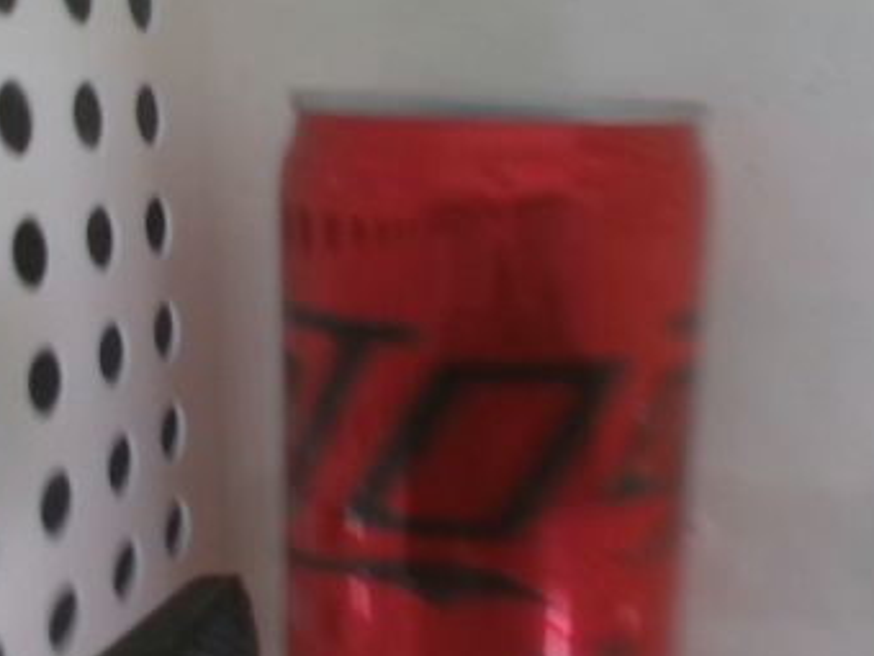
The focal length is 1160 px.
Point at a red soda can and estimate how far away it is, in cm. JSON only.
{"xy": [494, 446], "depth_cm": 15.0}
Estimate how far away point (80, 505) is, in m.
0.161
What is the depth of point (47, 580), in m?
0.152
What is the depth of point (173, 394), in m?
0.189
